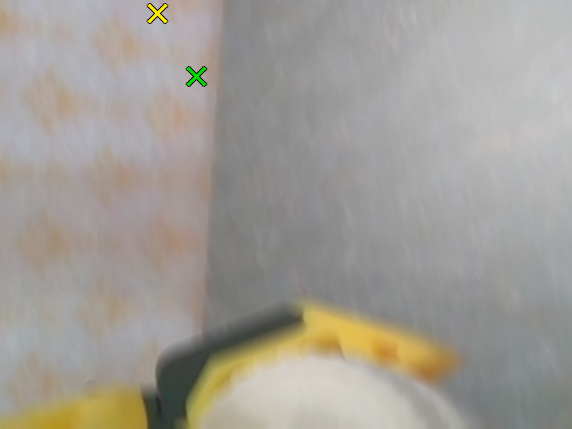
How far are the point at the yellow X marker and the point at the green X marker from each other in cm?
8.1 centimeters

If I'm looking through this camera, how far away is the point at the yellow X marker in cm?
71.5 centimeters

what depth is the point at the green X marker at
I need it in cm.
74.4 centimeters

